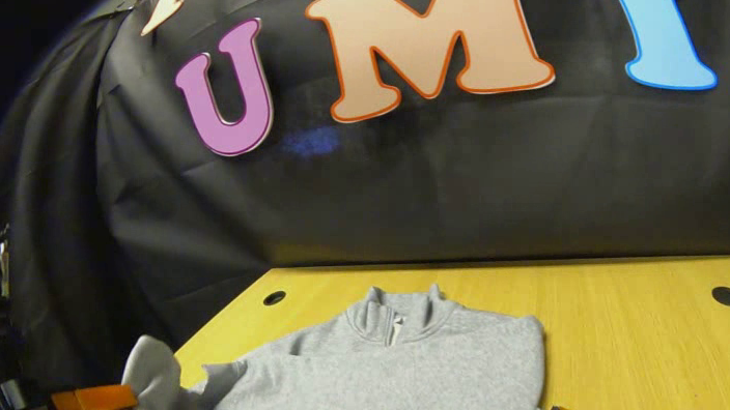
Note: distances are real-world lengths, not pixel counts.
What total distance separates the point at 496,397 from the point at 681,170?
504 mm

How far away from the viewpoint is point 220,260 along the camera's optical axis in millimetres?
820

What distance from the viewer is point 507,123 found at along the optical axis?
48.7cm

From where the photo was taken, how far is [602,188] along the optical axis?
0.44 meters

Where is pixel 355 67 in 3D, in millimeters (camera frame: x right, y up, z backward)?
(-34, 273, -544)

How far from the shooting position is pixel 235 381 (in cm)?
42.9

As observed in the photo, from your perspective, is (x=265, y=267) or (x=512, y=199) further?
(x=265, y=267)

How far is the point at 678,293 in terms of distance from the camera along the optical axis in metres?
0.32

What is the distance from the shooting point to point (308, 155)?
63.6 cm

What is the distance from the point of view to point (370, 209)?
0.63m

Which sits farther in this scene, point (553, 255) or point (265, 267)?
point (265, 267)

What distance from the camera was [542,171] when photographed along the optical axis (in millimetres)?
480

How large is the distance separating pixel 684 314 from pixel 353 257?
61.6 centimetres

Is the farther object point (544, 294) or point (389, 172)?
point (389, 172)

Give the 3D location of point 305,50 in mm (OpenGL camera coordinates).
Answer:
(-133, 332, -563)

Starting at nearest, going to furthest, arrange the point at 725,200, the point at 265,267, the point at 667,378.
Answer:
the point at 667,378, the point at 725,200, the point at 265,267

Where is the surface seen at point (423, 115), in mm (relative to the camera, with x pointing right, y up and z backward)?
(87, 171, -535)

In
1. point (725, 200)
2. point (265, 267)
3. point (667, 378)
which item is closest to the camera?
point (667, 378)

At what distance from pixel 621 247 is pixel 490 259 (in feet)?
0.81

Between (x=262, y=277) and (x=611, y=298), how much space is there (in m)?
0.80

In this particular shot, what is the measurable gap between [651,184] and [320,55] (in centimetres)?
62.2

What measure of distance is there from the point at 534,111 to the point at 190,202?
798 millimetres

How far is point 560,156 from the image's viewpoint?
1.518 ft
